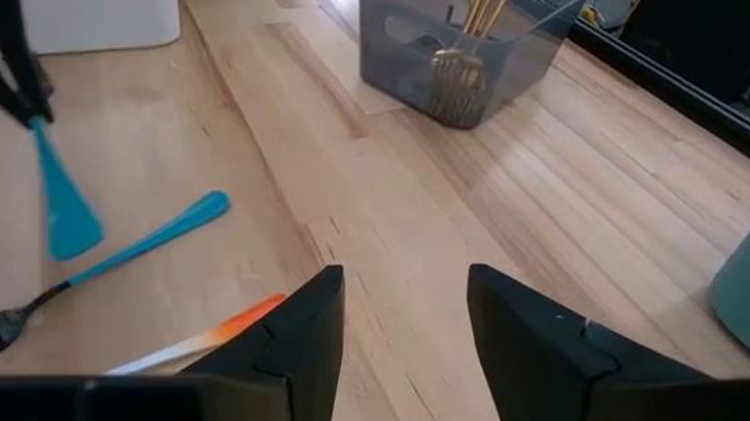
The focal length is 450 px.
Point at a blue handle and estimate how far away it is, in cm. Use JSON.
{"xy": [213, 204], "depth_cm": 27.9}
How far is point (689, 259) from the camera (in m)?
0.297
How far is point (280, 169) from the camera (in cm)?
31.3
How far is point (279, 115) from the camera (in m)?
0.356
